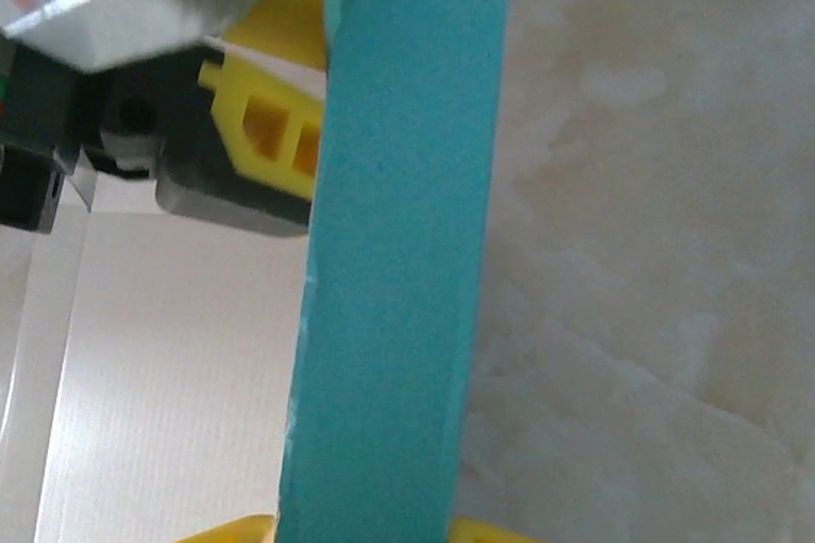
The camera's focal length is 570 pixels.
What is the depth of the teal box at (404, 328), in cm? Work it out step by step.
Actual size ≈ 2.5 cm
Endpoints: (302, 319), (472, 335)
Apparent size = √((472 - 302)² + (335 - 319)²) = 171 px
Depth = focal length · actual size / apparent size = 570 · 2.5 / 171 = 8.3 cm
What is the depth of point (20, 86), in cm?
9.1
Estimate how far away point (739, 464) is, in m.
0.165
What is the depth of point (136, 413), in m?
0.252
